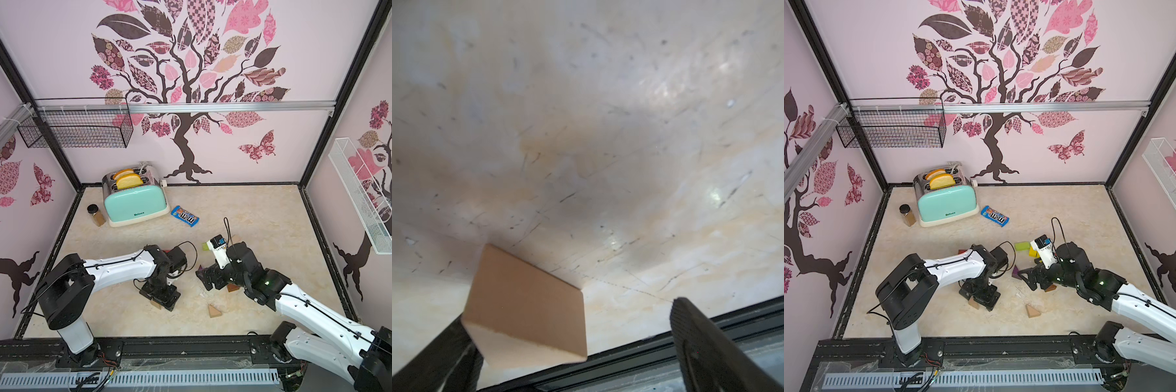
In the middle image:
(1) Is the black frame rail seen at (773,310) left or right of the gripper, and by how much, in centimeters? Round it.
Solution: 13 centimeters to the right
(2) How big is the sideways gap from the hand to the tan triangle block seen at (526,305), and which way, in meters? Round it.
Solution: 0.02 meters to the left
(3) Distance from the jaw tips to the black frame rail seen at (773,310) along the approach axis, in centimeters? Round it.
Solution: 3 centimeters
